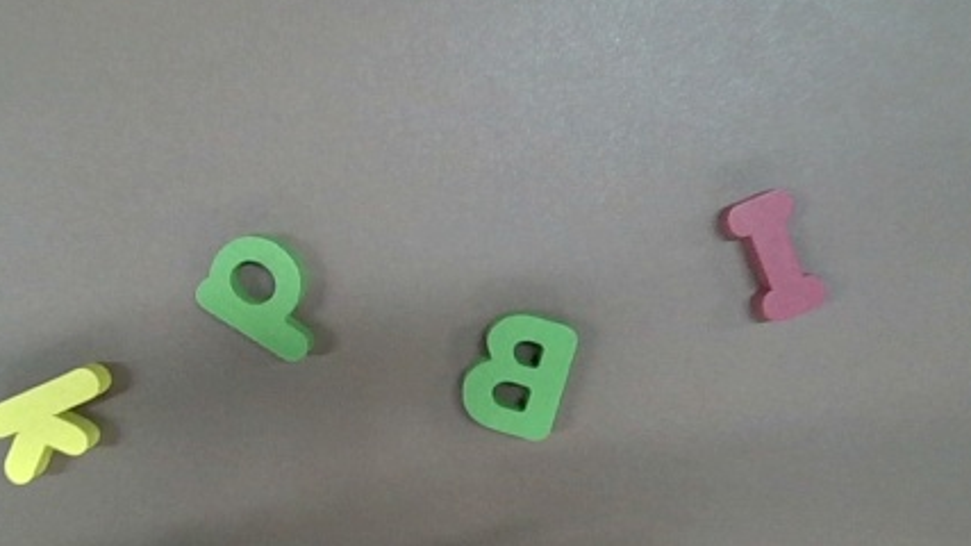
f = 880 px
What width must the gripper clear to close on the small green letter seen at (533,351) (centimeters)? Reply in plain English.
About 2.3 centimeters across.

For this image, determine the depth of the small green letter seen at (533,351). In centimeters, please. Reply in plain English.
It's roughly 22.9 centimeters from the lens.

